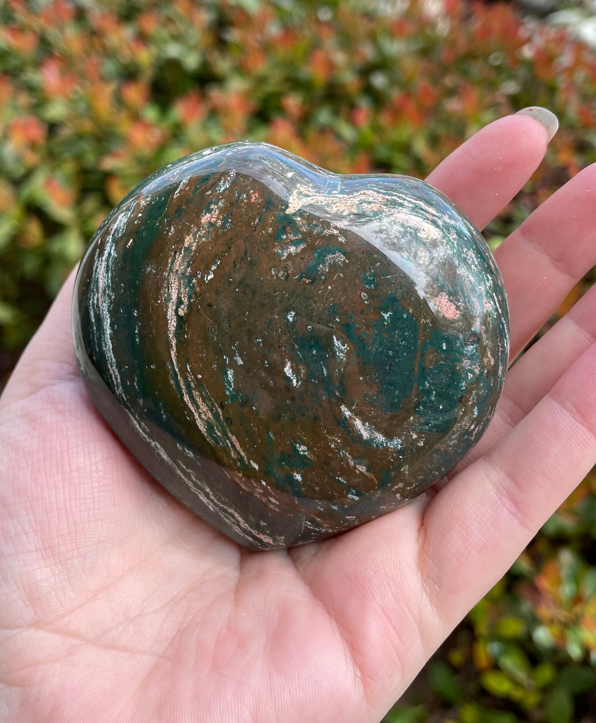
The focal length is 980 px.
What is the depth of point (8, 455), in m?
0.207
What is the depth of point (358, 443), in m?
0.193
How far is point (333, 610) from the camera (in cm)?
19.6
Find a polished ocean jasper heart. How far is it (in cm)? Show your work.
Position in the image: (290, 338)
Opposite edges: (77, 291), (500, 388)
Size in pixels = √((500 - 77)² + (388 - 291)²) = 434 px
Real size ≈ 8.6 cm
Depth = focal length · real size / size in pixels = 980 · 8.6 / 434 = 19.4 cm
